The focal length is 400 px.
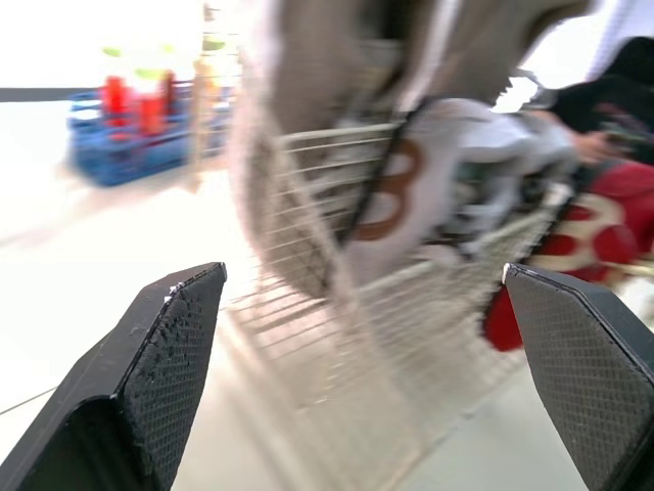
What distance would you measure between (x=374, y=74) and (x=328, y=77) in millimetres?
33

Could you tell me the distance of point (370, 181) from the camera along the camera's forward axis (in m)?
0.240

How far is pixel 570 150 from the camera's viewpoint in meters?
0.270

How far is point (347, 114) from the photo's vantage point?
8.83 inches

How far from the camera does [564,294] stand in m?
0.077

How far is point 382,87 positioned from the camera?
0.226 metres

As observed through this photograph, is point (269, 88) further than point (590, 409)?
Yes

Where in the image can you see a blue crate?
(134, 123)

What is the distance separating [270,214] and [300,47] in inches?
3.66

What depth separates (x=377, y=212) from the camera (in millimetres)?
241

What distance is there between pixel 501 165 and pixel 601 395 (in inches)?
6.99

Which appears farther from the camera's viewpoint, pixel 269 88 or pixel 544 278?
pixel 269 88

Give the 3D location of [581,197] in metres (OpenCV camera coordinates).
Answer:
(0.175, -0.033, 0.274)

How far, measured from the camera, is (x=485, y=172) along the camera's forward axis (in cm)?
22.3

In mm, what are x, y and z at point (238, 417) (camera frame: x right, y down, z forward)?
(-60, 116, 269)

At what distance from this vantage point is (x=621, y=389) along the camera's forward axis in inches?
2.43

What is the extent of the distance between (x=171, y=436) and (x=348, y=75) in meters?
0.183
